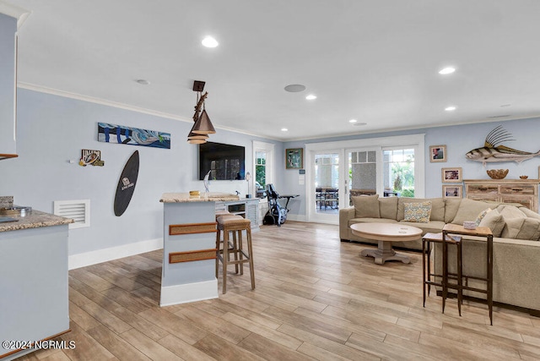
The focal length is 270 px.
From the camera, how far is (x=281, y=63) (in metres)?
2.74

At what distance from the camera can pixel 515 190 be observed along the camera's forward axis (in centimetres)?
484

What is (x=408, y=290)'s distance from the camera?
2.92m

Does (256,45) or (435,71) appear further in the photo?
(435,71)

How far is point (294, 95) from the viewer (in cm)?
375

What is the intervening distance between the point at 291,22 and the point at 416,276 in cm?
320

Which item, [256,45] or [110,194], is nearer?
[256,45]

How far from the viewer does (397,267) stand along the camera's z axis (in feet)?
12.2

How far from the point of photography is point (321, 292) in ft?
9.45

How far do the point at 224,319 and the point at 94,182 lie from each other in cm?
290

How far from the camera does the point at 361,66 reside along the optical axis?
2.80 m

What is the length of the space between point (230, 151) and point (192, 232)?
3.61 m

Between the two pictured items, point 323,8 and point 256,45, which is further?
point 256,45

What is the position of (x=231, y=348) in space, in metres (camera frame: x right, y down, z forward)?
(-0.28, 1.21, 1.93)

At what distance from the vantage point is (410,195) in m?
6.16

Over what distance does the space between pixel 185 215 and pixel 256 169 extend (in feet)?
14.9

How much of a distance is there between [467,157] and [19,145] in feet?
24.2

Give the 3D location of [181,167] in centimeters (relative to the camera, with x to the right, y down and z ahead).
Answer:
(-167, -24, 507)

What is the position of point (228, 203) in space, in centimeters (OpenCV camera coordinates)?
(-90, 49, 574)

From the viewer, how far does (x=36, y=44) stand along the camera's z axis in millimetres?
2367

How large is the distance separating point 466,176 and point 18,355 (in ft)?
22.7

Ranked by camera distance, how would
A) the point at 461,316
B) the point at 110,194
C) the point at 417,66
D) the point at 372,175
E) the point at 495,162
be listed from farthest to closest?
the point at 372,175 → the point at 495,162 → the point at 110,194 → the point at 417,66 → the point at 461,316

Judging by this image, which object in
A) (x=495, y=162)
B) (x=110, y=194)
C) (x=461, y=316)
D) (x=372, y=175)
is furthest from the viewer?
(x=372, y=175)
